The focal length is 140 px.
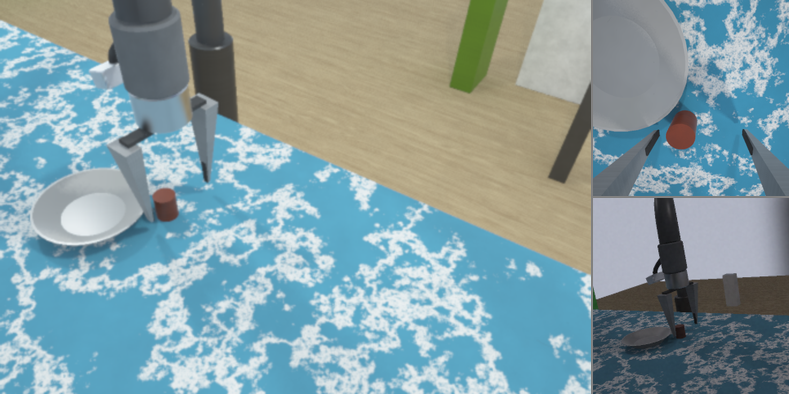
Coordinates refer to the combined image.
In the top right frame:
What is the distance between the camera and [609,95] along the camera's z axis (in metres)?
0.171

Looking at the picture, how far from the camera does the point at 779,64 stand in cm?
14.5

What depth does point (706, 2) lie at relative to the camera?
0.137 m

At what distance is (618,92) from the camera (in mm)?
169

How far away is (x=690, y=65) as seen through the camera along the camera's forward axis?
0.156m

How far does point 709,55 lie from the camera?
151 mm

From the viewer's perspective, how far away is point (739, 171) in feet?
0.627

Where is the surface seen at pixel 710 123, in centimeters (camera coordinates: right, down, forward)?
(2.6, 3.1, 17.4)

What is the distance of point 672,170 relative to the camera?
20.0 centimetres

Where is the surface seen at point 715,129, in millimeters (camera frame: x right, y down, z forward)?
(32, 40, 176)

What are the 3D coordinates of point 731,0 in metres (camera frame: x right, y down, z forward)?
(0.040, -0.095, 0.133)

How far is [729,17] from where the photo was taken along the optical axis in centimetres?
13.8
